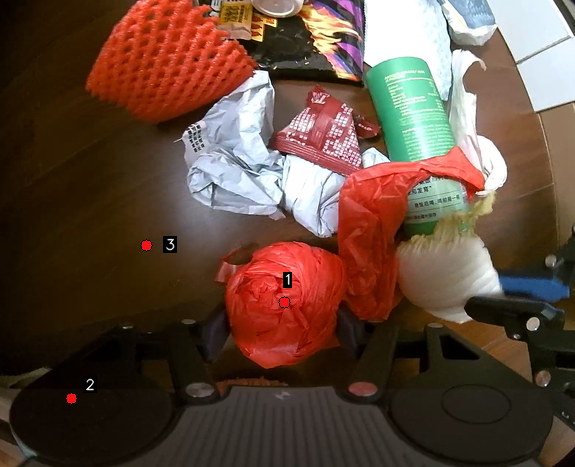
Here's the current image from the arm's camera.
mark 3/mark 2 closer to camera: mark 2
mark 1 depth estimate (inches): 4.8
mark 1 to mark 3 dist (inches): 4.9
